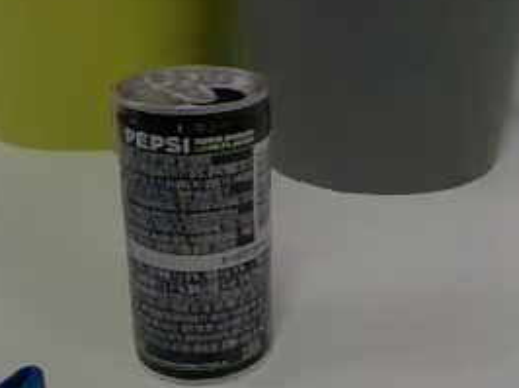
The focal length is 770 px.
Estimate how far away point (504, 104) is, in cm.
47.0
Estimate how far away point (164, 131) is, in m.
0.24
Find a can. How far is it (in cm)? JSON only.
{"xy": [194, 164], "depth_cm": 24.3}
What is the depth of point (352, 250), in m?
0.38
